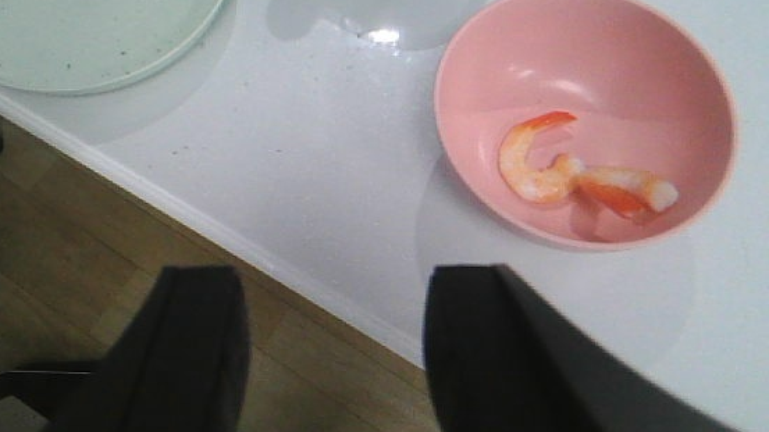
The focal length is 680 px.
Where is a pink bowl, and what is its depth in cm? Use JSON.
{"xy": [594, 54], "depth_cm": 36.2}
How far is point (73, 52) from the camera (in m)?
0.399
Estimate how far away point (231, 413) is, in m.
0.093
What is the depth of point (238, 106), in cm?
38.7
